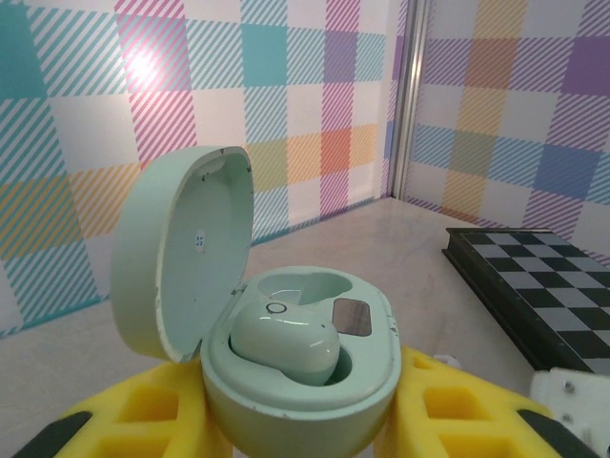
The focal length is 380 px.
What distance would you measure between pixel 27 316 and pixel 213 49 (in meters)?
0.429

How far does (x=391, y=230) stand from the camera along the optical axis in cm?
71.2

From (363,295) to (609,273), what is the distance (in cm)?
57.1

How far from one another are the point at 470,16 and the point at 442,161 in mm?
288

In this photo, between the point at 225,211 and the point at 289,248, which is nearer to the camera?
the point at 225,211

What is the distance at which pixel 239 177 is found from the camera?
98 mm

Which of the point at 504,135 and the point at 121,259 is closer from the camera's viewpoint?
the point at 121,259

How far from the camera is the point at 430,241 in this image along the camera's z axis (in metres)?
0.670

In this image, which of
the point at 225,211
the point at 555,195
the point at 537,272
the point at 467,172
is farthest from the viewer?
the point at 467,172

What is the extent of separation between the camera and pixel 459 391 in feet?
0.222

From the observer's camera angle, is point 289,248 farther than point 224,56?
Yes

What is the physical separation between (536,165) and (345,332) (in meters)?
0.782

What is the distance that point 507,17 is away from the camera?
67.7 cm

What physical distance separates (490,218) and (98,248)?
0.743 metres

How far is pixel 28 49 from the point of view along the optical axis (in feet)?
1.280

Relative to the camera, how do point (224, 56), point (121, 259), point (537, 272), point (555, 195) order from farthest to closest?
1. point (555, 195)
2. point (224, 56)
3. point (537, 272)
4. point (121, 259)

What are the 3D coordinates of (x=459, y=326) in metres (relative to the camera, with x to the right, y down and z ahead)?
(0.197, 0.119, 0.458)

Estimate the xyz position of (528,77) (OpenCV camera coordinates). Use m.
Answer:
(0.419, -0.279, 0.678)

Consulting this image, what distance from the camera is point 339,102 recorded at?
2.391 feet

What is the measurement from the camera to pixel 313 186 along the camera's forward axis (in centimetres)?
75.2

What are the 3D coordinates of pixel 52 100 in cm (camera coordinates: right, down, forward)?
(-27.8, -14.6, 41.7)

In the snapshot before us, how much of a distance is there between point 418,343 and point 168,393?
0.412 meters

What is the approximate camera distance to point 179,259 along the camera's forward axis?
0.080 m
